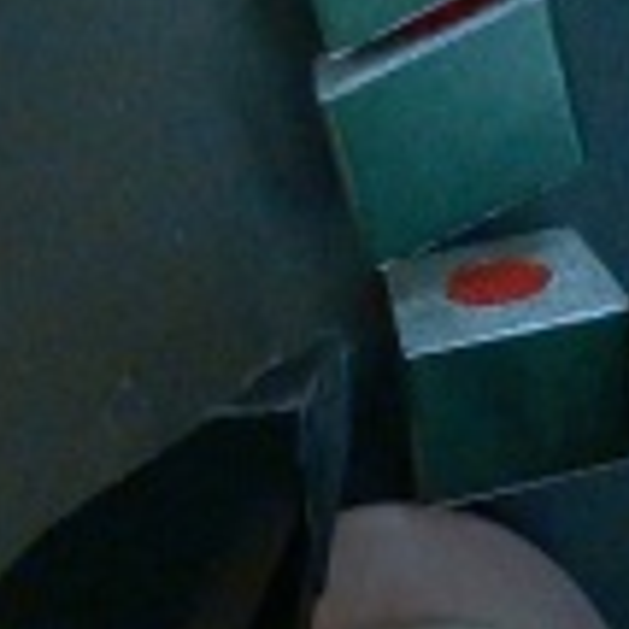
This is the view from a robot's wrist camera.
**Question:** Distance of the point at (226,38) from the lens? Tell me briefly.
**Answer:** The depth of the point at (226,38) is 6.4 inches.

**Question:** Distance of the point at (249,114) from the lens? Tell me briefly.
**Answer:** The depth of the point at (249,114) is 6.5 inches.

**Question:** Distance of the point at (191,373) from the lens? Tell me briefly.
**Answer:** The depth of the point at (191,373) is 6.9 inches.

**Question:** Distance of the point at (379,355) from the lens? Tell me briefly.
**Answer:** The depth of the point at (379,355) is 6.9 inches.

**Question:** Distance of the point at (626,584) from the lens? Tell me briefly.
**Answer:** The depth of the point at (626,584) is 7.2 inches.

